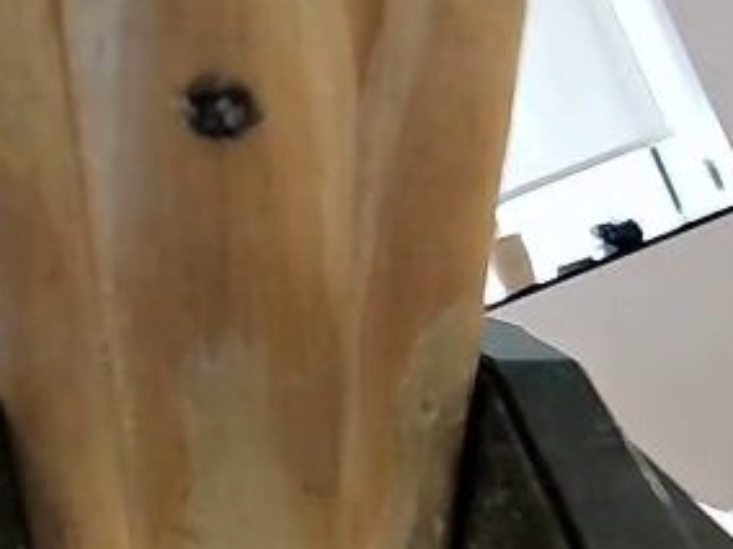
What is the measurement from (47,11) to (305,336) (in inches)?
1.27

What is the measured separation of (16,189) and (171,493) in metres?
0.030

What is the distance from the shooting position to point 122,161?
0.193 ft

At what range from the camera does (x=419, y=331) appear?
0.068 metres

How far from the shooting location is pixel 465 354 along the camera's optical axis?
70mm

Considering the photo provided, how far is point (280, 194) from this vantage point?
6.1 cm

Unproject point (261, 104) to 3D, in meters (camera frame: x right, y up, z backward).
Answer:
(-0.008, 0.013, -0.059)

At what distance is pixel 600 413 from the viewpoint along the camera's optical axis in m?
0.071

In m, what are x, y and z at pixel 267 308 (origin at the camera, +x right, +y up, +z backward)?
(-0.008, -0.003, -0.064)

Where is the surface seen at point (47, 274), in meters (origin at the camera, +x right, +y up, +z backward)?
(-0.026, 0.000, -0.061)

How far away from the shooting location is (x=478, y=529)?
7.3cm

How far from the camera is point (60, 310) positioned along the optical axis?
0.062m

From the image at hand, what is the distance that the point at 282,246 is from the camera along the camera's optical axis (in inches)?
2.46

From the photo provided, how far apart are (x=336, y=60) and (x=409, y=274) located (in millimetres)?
18

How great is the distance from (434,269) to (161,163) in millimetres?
24

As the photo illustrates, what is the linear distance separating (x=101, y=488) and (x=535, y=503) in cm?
3.7

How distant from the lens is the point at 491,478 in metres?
0.070
